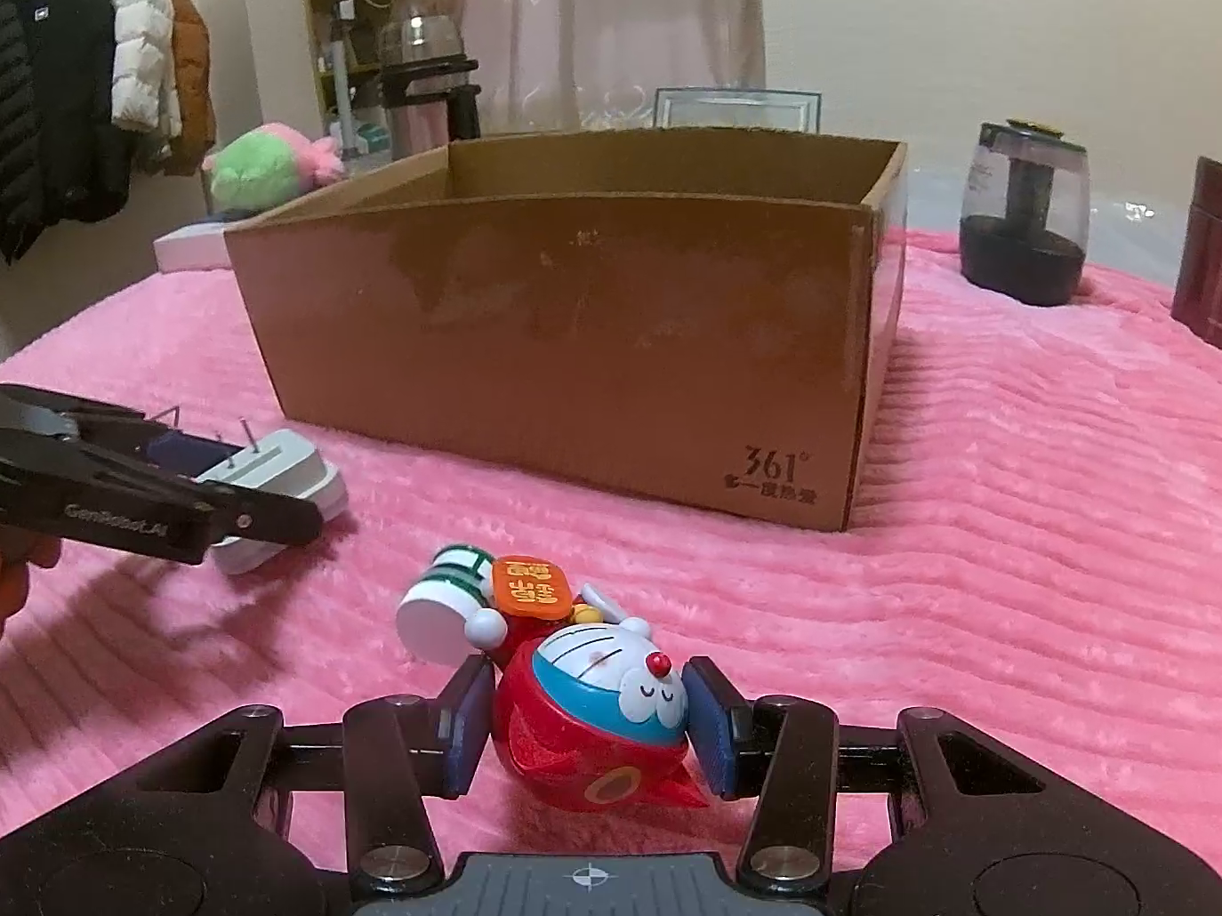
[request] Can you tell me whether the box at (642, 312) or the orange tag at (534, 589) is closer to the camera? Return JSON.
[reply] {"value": "orange tag"}
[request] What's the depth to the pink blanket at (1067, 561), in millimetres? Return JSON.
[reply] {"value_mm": 213}
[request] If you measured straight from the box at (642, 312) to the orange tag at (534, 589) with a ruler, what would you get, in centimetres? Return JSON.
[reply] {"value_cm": 12.0}
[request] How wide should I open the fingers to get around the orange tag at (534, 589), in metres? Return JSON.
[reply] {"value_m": 0.017}
